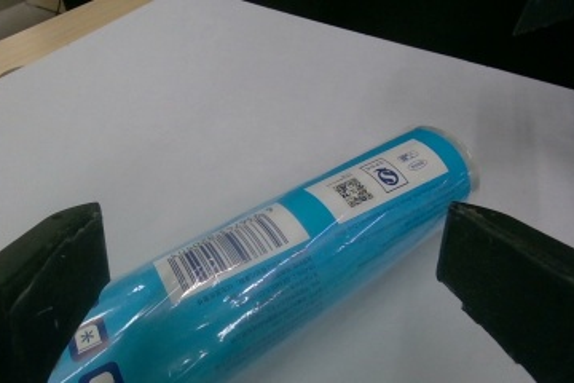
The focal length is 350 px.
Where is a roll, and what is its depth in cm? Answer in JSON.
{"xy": [275, 264], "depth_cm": 13.6}
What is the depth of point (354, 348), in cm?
17.1
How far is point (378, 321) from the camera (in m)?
0.181
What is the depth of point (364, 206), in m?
0.155
